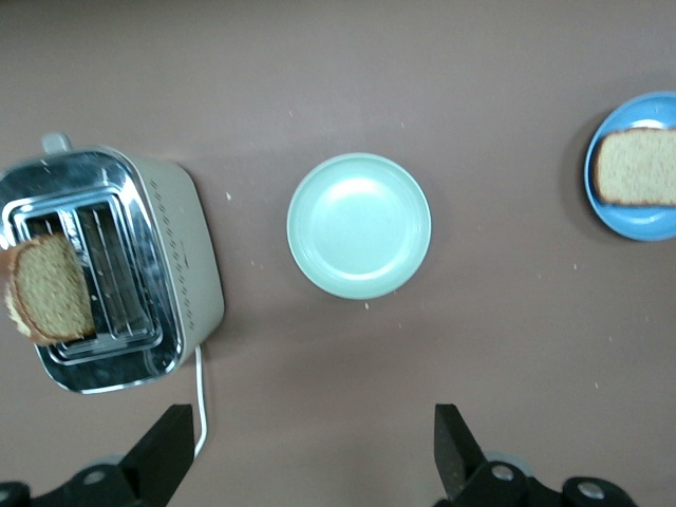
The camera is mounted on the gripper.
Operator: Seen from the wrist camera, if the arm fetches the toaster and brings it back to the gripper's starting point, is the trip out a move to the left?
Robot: Yes.
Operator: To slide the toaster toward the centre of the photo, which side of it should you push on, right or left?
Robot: Left.
